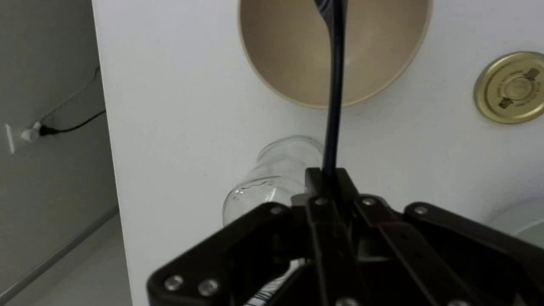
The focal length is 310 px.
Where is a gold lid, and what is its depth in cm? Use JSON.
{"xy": [508, 97], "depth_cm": 29.3}
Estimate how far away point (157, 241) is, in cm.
46.7
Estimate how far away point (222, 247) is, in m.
0.098
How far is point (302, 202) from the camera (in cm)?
13.9
